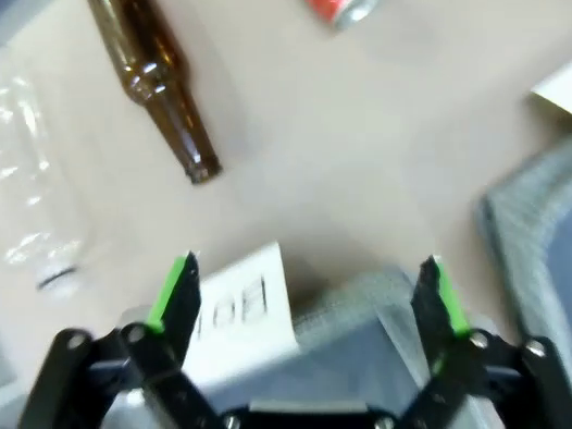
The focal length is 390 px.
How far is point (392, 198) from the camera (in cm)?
28.5
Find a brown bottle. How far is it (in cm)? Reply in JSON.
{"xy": [151, 66], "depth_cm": 26.7}
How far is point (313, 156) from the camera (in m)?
0.294
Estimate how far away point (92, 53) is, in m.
0.325
